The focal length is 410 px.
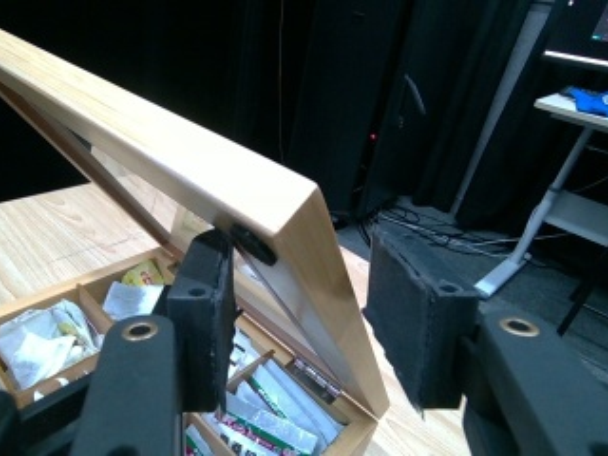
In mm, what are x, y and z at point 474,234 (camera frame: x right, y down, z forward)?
(839, 33, 2130)

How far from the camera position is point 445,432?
13.63 inches

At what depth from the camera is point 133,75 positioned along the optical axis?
1121 millimetres

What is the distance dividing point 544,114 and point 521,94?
0.139 m

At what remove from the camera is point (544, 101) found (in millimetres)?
1354

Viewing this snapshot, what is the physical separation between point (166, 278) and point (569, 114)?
1373 mm

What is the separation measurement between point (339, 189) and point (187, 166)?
174.5cm

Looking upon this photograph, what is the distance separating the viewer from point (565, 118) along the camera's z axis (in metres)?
1.312

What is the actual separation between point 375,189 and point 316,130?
39.4 cm

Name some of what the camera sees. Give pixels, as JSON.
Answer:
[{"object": "lid", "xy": [152, 143]}]

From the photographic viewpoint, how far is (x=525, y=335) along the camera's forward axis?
6.7 centimetres

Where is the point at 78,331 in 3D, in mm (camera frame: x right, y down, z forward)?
(-152, 70, 265)

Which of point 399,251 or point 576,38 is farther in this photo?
point 576,38

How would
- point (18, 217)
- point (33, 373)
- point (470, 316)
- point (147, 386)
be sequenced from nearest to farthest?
point (147, 386) → point (470, 316) → point (33, 373) → point (18, 217)

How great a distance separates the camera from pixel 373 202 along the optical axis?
77.10 inches

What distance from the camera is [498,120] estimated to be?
1.921 m

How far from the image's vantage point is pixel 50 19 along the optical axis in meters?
0.893

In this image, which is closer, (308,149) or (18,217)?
(18,217)
